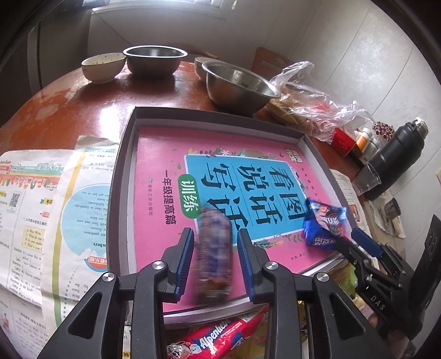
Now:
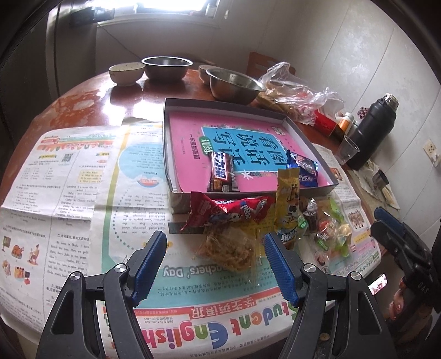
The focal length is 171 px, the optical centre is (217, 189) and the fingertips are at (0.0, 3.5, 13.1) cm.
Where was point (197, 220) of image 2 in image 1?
out of view
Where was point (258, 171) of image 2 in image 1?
[265, 238]
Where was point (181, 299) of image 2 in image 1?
out of view
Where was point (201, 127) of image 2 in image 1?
[184, 156]
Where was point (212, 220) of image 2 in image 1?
out of view
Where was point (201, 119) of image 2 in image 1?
[186, 139]
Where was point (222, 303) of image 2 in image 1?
out of view
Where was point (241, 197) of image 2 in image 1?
[235, 320]
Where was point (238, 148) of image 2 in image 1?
[239, 196]
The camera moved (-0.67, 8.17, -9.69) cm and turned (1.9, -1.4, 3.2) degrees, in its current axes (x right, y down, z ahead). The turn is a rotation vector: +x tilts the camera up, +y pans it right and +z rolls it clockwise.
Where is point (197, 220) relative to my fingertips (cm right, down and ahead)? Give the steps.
Same point in image 1: out of view, so can't triangulate
Depth by eye ≈ 14.1 cm
Right of the camera = (x - centre x) * depth / focal length = (197 - 217) * 14.1 / 171 = -1.6 cm
Down from the camera = (y - centre y) * depth / focal length = (220 - 189) * 14.1 / 171 = 2.6 cm
From the fingertips = (right, down, depth) - fingertips = (-1.6, 2.6, 14.1) - (0.0, 3.5, 13.1) = (-1.6, -0.9, 1.0) cm
If I closed now, would that point be between the fingertips? maybe
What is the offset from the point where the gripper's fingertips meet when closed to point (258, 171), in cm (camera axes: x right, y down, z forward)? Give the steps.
Same point in image 1: (265, 238)
Lens distortion: small
Without the rotation = (265, 238) rotated by (-1.9, 1.4, -3.2) degrees = (273, 242)
Shift in y = 242 - 171 = 71 px
Pixels from centre = 242 - 189 = 53 px
Depth = (focal length * move down - pixels from centre * move ahead) / shift = (171 * 8.17 - 53 * (-9.69)) / 71 = (1397.07 - (-513.57)) / 71 = 1910.64 / 71 = 26.9 cm
Right of the camera ≈ 6.6 cm
Down from the camera ≈ -2.9 cm
From the fingertips = (right, down, depth) - fingertips = (6.6, -2.9, 26.9) - (0.0, 3.5, 13.1) = (6.6, -6.4, 13.8) cm
If I closed now, would that point be between the fingertips? no
